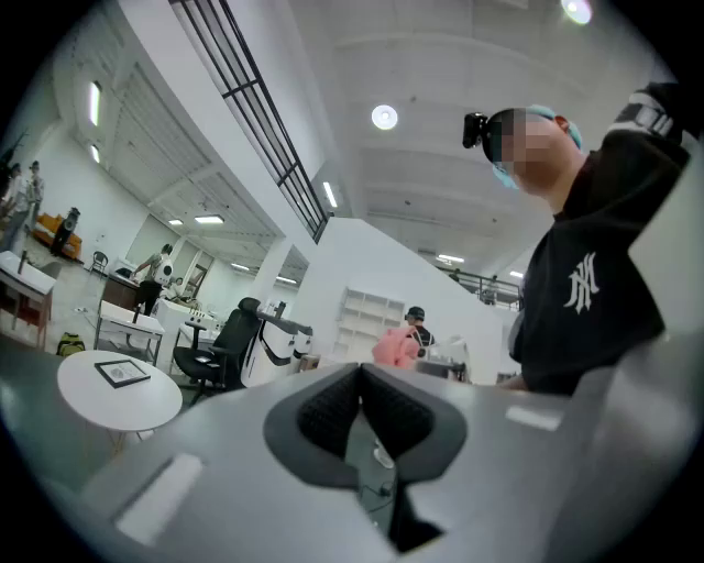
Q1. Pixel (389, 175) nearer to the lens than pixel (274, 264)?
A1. no

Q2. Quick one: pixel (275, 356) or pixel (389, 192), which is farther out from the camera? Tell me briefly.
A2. Pixel (389, 192), it's more distant.

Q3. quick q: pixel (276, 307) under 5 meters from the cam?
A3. yes

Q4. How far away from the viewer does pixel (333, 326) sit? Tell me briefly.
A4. I'd estimate 2.91 meters.

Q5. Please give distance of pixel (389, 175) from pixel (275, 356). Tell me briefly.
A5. Best guess: 5.52 meters.

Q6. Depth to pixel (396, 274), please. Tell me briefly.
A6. Depth: 3.17 meters.

